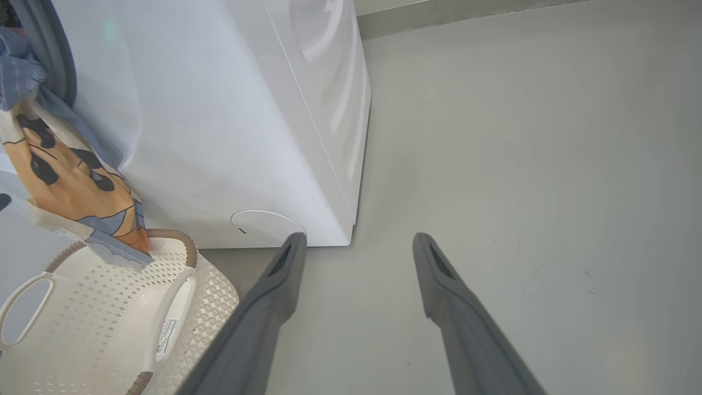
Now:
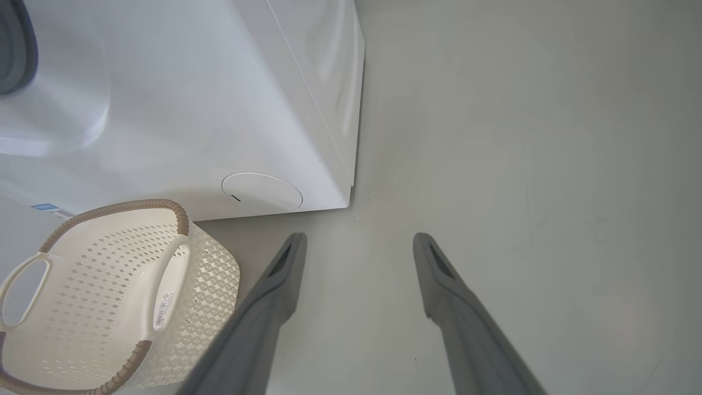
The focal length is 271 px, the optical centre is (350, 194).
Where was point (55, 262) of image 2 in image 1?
[58, 282]
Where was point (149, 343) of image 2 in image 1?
[150, 375]
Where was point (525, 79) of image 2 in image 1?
[519, 133]
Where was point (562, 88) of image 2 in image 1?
[554, 143]
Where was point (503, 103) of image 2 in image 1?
[498, 155]
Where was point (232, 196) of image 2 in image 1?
[239, 229]
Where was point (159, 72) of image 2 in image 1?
[189, 123]
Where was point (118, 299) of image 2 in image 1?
[115, 322]
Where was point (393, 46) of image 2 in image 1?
[398, 93]
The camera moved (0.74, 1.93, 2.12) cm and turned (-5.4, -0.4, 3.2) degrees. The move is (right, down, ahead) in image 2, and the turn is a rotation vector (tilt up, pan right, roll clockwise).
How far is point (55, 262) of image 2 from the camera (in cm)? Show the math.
Match in image 1: (58, 282)
Lens distortion: too large to triangulate
Depth by eye ≈ 37.7 cm
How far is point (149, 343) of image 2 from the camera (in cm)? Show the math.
Match in image 1: (150, 375)
Lens distortion: too large to triangulate
Depth by eye ≈ 23.8 cm
